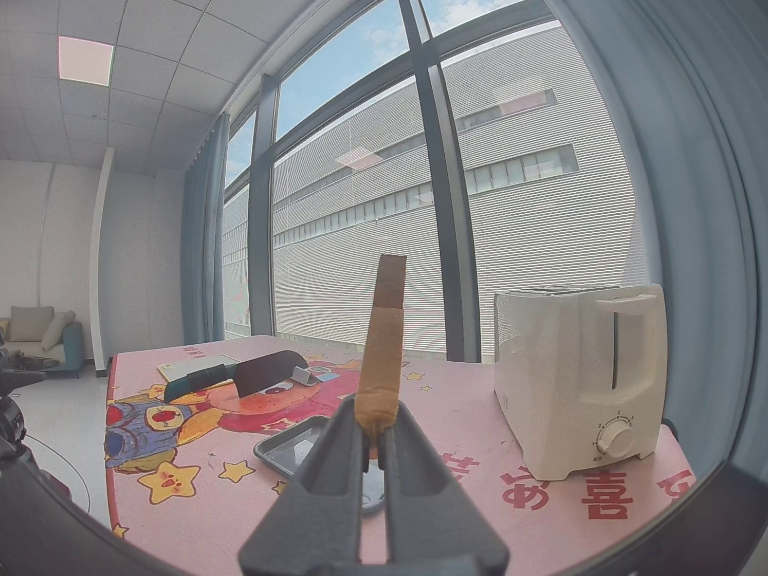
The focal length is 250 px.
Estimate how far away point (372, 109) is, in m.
1.180
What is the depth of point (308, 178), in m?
1.512
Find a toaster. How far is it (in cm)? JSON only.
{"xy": [580, 374], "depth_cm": 15.4}
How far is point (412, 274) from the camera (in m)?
1.031
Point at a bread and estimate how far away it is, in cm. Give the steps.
Pixel: (382, 340)
Endpoints: (363, 354), (402, 358)
Size in the image = sqrt((402 - 363)^2 + (358 - 354)^2) = 39 px
Physical size: about 1.3 cm
Depth = focal length * physical size / size in the image = 250 * 1.3 / 39 = 8.3 cm
